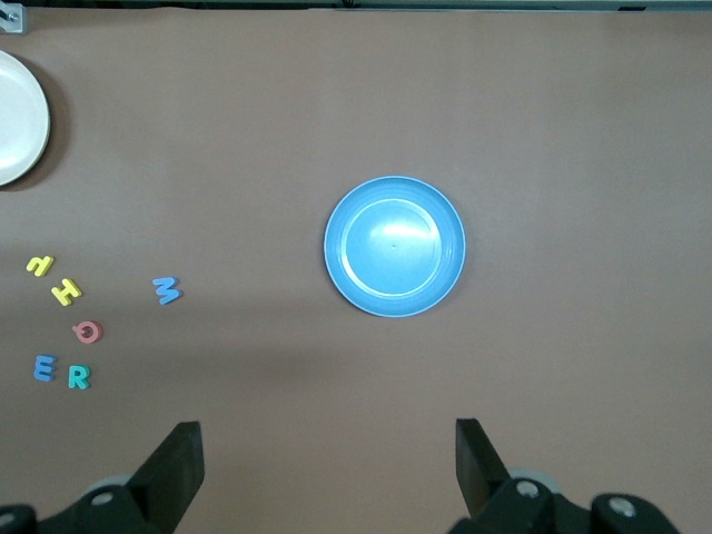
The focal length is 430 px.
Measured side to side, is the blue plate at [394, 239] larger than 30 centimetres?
nope
